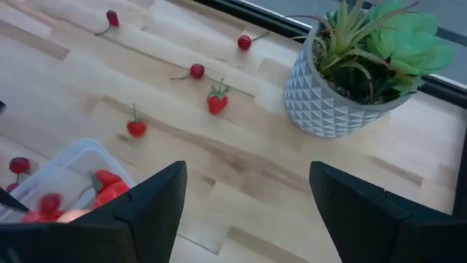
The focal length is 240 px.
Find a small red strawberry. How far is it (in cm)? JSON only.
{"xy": [217, 98], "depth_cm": 34.7}
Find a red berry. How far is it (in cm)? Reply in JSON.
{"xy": [20, 165], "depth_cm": 32.7}
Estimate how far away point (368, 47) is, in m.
0.228
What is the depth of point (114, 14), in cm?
40.1
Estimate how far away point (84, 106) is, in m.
0.370
